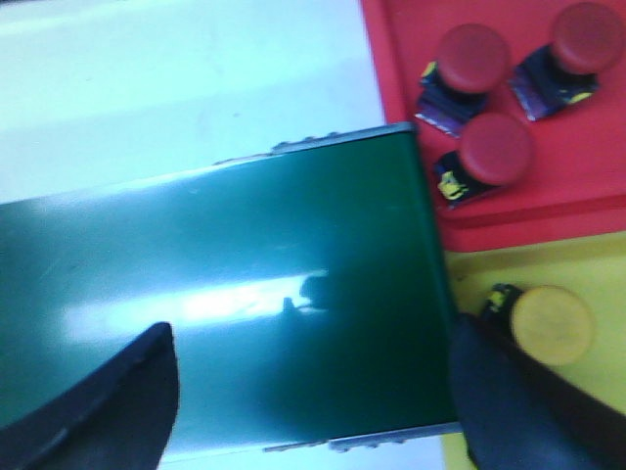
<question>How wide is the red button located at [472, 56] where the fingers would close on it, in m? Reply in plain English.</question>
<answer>The span of the red button located at [472, 56] from edge to edge is 0.036 m.</answer>
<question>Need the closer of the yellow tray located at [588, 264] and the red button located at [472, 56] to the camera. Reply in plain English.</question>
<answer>Depth-wise, of the yellow tray located at [588, 264] and the red button located at [472, 56], the nearer is the red button.</answer>
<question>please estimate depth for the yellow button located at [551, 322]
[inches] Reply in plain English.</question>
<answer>From the lens, the yellow button located at [551, 322] is about 9.1 in away.</answer>
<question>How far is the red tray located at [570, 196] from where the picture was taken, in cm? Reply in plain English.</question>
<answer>The z-distance from the camera to the red tray located at [570, 196] is 31.1 cm.</answer>
